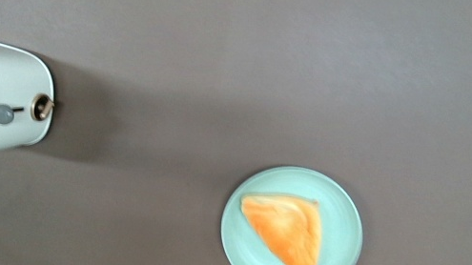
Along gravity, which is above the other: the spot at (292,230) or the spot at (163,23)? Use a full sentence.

The one that's higher is the spot at (292,230).

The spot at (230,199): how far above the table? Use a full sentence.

Measured up from the table, the spot at (230,199) is at 1.5 centimetres.

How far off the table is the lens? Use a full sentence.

The lens's height over the table is 52.1 centimetres.

